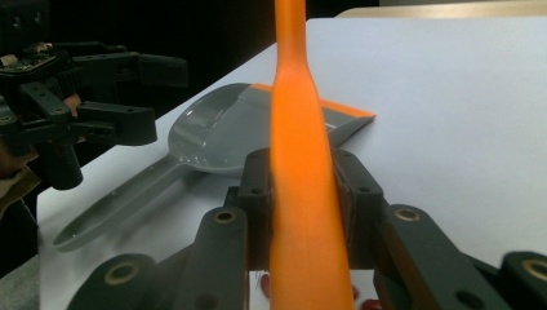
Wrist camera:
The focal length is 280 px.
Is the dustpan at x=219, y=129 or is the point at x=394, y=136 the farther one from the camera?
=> The dustpan at x=219, y=129 is deeper.
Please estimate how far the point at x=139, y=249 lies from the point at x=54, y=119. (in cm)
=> Close to 12 centimeters.
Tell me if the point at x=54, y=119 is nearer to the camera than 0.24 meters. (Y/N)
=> Y
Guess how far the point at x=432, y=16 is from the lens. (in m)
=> Approximately 0.40 meters.
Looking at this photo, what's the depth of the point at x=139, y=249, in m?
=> The depth is 0.22 meters.
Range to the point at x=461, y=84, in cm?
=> 24 centimeters or so.
